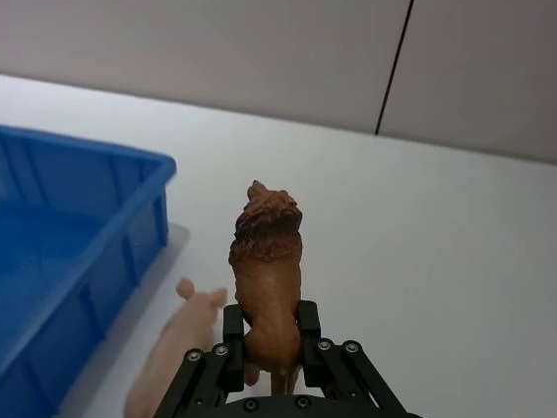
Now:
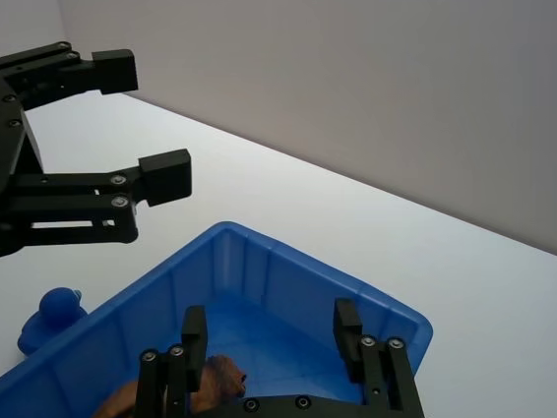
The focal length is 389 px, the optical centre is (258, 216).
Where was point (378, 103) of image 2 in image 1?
[145, 16]
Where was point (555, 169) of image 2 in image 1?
[297, 50]
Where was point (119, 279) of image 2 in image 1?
out of view
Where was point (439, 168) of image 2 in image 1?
[214, 70]
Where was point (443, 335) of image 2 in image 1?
[220, 193]
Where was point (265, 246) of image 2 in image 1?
[18, 135]
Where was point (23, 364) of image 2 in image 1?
out of view
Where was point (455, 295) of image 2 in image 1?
[233, 165]
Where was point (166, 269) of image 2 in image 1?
out of view
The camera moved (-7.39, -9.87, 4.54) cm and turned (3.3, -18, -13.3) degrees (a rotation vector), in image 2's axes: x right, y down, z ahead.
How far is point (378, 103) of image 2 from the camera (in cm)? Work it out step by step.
In image 1: (145, 16)
Lens distortion: small
Corrected for the turn = (145, 16) rotated by (-3.3, 18, 13.3) degrees = (314, 42)
Parallax in x = 314 − 378 = -64 px
Pixels from centre = 314 − 258 = 56 px
Depth = (focal length × move right − pixels from centre × move ahead) / parallax = (389 × (-7.39) − 56 × 4.54) / (-64) = (-2874.71 − 254.24) / (-64) = -3128.95 / (-64) = 48.9 cm
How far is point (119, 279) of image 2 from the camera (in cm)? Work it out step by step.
In image 1: out of view, so can't triangulate
Estimated depth ≈ 36.8 cm
